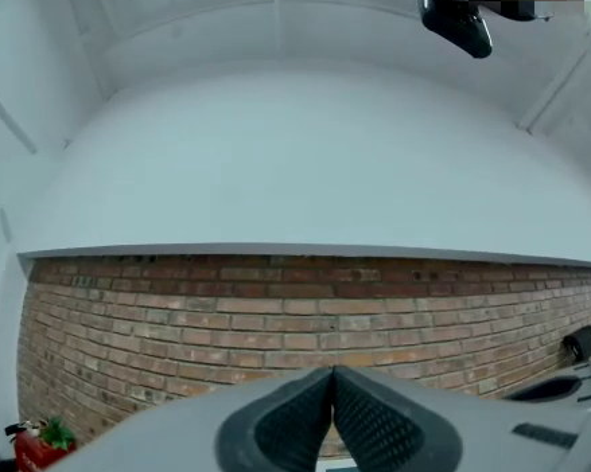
**Work out how far the point at <467, 295> is from the camera's viewpoint.
Options: 36cm | 61cm**
61cm

**Which is nearer to us in this shot, the point at <405, 285> or the point at <268, 167>?
Options: the point at <268, 167> | the point at <405, 285>**
the point at <405, 285>

**In the actual world, the point at <171, 332> is how far from the point at <467, 295>?
Options: 114cm | 65cm**
114cm

**Check whether the distance from the camera to the point at <206, 256> exceeds 160cm.
Options: No | Yes**
No

**Which one is deeper in the image, the point at <434, 366> or the point at <171, 332>?
Options: the point at <434, 366> | the point at <171, 332>**
the point at <171, 332>

**Checking: how far is the point at <264, 277> from my camera right now?
Options: 157cm | 105cm | 71cm**
71cm

**I need the actual distance from the point at <268, 167> to the point at <206, 256>, not the on-screen one.
Options: 9cm | 40cm | 19cm | 85cm**
40cm

